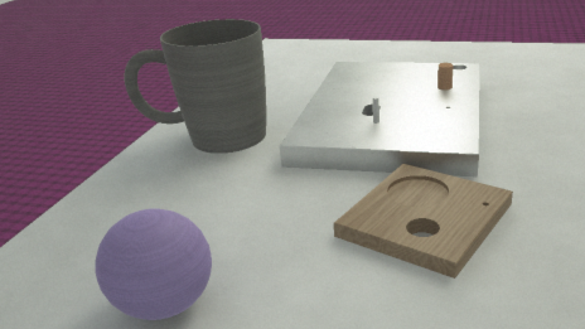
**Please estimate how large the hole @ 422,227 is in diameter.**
Roughly 20 mm.

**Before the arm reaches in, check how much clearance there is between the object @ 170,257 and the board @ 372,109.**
Roughly 133 mm.

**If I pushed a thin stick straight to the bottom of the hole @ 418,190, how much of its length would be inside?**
Roughly 3 mm.

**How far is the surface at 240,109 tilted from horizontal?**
Roughly 84 degrees.

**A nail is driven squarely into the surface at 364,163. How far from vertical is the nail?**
Roughly 90 degrees.

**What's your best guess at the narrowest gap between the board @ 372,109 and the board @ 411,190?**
Roughly 4 mm.

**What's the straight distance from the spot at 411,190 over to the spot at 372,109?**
Roughly 132 mm.

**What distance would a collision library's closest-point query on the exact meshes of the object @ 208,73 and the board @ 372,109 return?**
Roughly 28 mm.

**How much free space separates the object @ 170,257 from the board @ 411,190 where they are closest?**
Roughly 80 mm.

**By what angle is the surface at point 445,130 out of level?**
Roughly 0 degrees.

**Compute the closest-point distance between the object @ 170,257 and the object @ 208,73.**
Roughly 150 mm.

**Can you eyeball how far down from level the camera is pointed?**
Roughly 27 degrees.

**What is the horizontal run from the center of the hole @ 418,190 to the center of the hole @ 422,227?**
Roughly 43 mm.

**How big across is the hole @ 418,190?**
Roughly 41 mm.

